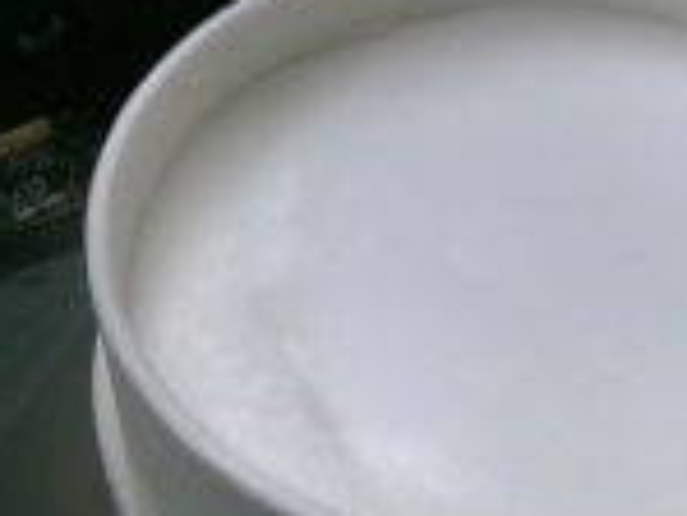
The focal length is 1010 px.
Query: Tell me: the spot at <486, 2> or the spot at <25, 11>, which is nearer the camera? Answer in a sentence.
Result: Of the spot at <25, 11> and the spot at <486, 2>, the one nearer the lens is the spot at <486, 2>.
Query: Please report the distance between the lens and the spot at <288, 310>. Answer in a sentence.
Result: The camera sees the spot at <288, 310> at a depth of 6.3 centimetres.
Query: In this image, is the spot at <477, 25> over 10 centimetres away from the camera? Write 1 for yes and 0 for no.
Result: 0
